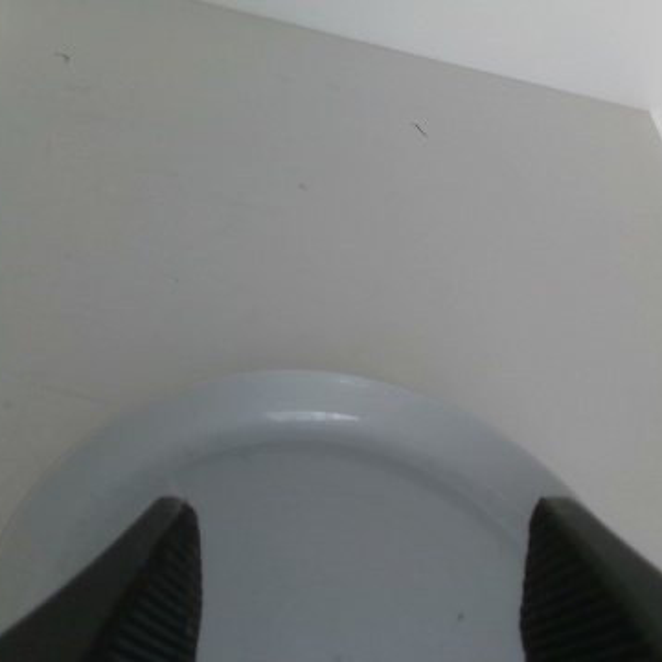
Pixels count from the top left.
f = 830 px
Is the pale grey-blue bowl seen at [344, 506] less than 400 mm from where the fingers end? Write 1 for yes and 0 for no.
1
